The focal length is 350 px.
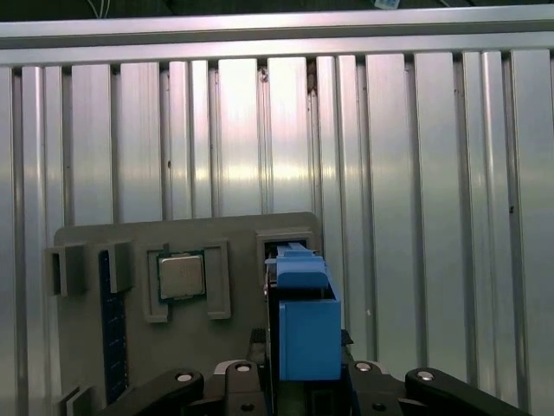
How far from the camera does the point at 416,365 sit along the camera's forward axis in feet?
0.893

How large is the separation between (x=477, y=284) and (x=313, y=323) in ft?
0.727

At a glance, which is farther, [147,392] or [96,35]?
[96,35]

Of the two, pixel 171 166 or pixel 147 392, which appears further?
pixel 171 166

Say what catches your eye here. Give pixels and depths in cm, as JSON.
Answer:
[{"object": "square processor chip", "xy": [183, 276], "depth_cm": 25.6}, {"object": "blue memory strip", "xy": [108, 329], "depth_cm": 24.2}]

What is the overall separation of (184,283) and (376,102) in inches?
8.19

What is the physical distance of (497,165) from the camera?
0.278m

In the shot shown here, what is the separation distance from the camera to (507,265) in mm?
276

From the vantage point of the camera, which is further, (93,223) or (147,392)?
(93,223)

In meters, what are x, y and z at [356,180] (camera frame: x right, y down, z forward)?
(0.065, -0.025, 0.277)

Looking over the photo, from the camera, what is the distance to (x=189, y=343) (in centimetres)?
26.4

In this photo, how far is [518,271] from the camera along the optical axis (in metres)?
0.277

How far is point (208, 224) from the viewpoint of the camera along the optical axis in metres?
0.265

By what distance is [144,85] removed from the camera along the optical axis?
10.95 inches

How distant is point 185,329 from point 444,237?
21.7 cm

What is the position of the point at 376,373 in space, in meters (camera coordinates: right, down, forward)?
(0.033, 0.053, 0.112)

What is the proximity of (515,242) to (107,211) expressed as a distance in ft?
1.090

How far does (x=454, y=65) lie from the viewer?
0.284 meters
